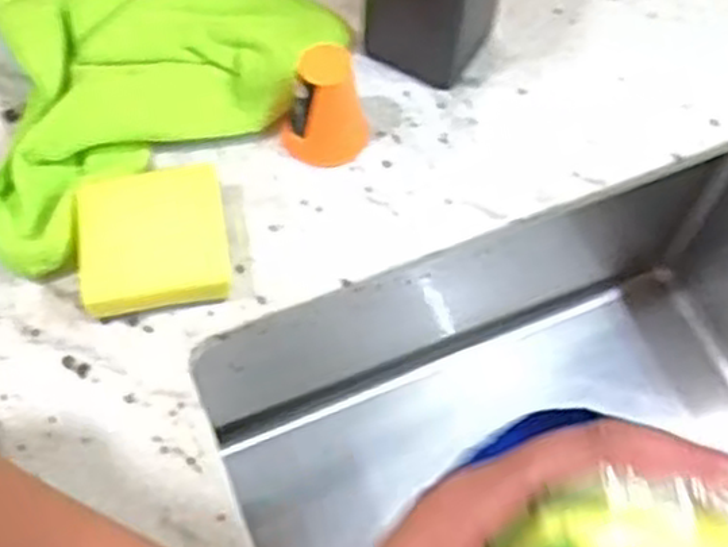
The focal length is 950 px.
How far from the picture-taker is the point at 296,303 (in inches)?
20.82

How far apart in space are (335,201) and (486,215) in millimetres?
89

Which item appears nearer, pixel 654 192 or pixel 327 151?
pixel 327 151

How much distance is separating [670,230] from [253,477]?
366mm

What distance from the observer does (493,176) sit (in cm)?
56.7

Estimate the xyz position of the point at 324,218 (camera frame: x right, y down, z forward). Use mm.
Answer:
(-23, -33, 554)

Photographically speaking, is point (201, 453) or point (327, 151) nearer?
point (201, 453)

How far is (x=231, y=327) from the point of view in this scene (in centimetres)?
52.1

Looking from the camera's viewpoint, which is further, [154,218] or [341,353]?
[341,353]

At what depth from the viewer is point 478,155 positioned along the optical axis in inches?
22.71

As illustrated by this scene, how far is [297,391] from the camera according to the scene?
718 mm

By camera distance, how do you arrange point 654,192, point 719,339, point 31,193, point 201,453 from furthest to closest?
1. point 719,339
2. point 654,192
3. point 31,193
4. point 201,453

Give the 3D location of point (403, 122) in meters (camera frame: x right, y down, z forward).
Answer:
(0.024, -0.095, 0.588)

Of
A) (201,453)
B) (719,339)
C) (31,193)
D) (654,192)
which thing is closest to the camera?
(201,453)

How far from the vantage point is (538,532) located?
240mm

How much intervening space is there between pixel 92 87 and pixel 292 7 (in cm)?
14.4

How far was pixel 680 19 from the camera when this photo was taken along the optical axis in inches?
24.80

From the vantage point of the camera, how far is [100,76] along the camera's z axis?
0.562 m

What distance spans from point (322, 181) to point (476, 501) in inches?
12.74

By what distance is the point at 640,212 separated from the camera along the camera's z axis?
705mm

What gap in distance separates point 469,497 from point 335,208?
1.007ft

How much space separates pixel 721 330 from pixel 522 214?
32.7cm

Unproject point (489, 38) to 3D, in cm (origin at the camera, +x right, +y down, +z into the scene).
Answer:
(8.2, -15.3, 61.0)
